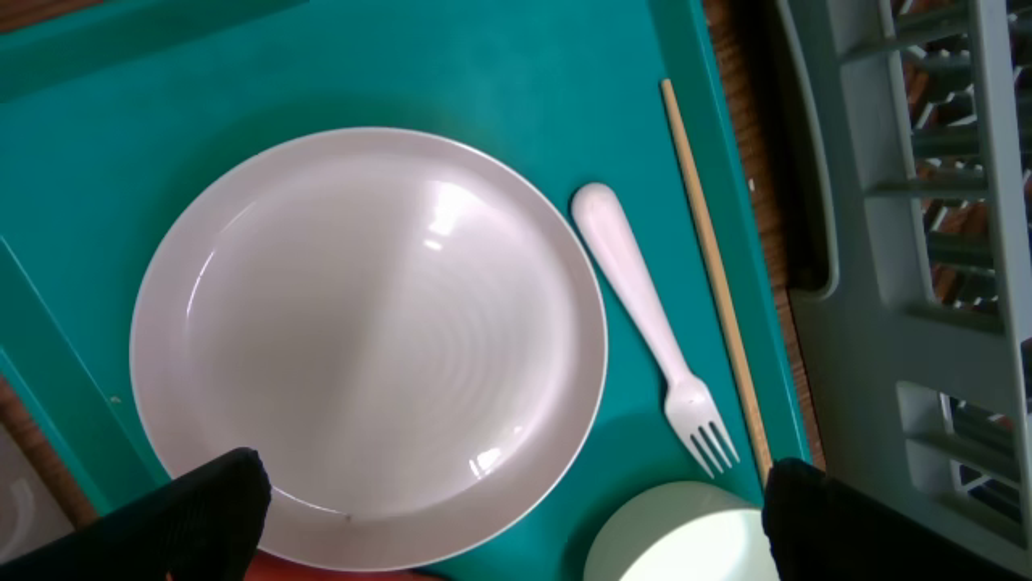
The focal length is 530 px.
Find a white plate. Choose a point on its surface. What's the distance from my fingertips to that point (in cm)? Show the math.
Where the fingertips would meet: at (511, 477), depth ≈ 9.5 cm
White plate: at (371, 320), depth ≈ 22.3 cm
Ahead = object depth − fingertip depth = 22.3 − 9.5 = 12.8 cm
Right of the fingertips ≈ -6.1 cm
Down from the fingertips ≈ -2.2 cm
Total distance = √(ahead² + right² + down²) = √(12.8² + (-6.1)² + (-2.2)²) = 14.3 cm
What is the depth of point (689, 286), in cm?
25.2
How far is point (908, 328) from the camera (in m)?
0.211
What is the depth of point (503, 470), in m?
0.246
